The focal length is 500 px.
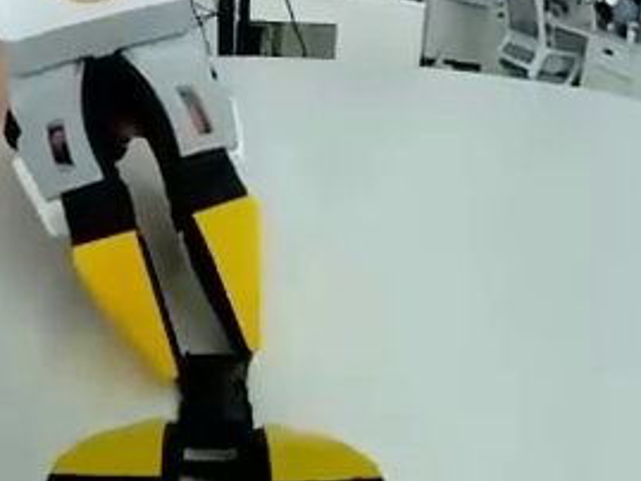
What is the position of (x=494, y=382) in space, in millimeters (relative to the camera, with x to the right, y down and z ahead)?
(63, 50, 168)

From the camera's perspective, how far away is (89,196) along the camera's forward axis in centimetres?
15.1

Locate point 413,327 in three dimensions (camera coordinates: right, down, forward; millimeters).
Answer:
(36, 33, 189)

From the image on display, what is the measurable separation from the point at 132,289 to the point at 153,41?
9.5 centimetres

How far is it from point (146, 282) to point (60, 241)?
9.2 cm

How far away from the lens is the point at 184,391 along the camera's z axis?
0.139 m

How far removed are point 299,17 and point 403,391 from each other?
203.1 centimetres

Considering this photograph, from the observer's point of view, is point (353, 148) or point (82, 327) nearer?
point (82, 327)

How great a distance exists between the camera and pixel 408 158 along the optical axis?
34.4 centimetres

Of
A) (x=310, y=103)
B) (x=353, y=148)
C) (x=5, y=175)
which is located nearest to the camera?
(x=5, y=175)

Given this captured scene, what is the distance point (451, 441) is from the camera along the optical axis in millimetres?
144

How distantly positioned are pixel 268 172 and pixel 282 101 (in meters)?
0.167

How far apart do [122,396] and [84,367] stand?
0.75 inches

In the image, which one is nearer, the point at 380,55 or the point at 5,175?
the point at 5,175

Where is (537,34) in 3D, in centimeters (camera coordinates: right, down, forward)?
(146.3, -128.9, 287.5)

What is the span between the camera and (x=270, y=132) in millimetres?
364

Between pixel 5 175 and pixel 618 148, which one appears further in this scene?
pixel 618 148

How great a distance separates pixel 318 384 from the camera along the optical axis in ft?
0.522

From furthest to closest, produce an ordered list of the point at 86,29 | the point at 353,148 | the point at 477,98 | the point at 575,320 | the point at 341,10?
the point at 341,10, the point at 477,98, the point at 353,148, the point at 575,320, the point at 86,29

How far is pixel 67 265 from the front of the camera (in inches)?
7.65

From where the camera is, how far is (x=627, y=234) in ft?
0.926

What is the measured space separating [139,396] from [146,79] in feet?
0.368

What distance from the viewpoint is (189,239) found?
0.166 meters
